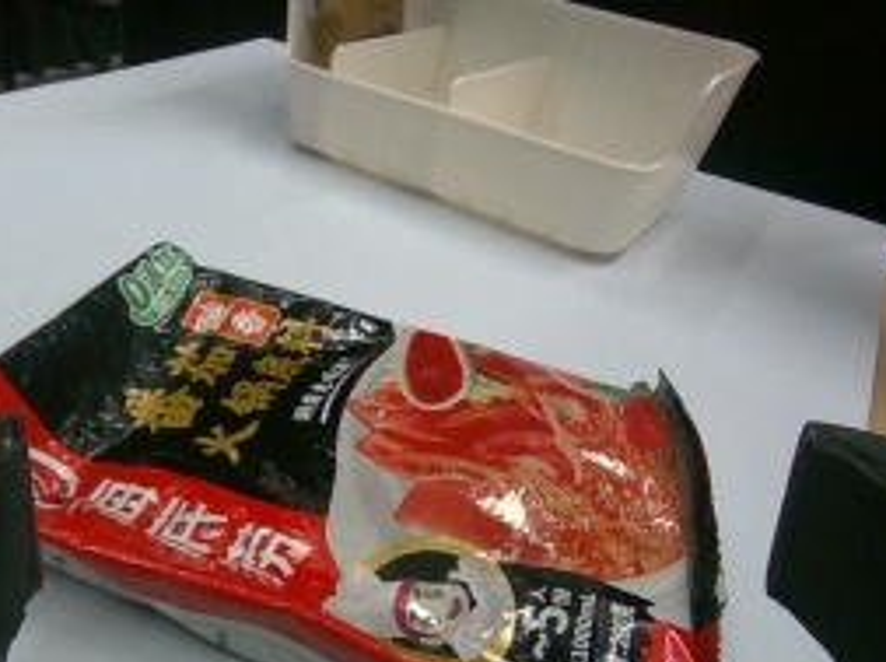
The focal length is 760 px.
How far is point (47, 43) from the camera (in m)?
2.371
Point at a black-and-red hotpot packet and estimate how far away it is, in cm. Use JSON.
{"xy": [407, 509], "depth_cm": 18.8}
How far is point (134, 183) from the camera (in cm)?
39.2
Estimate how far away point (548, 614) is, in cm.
16.3
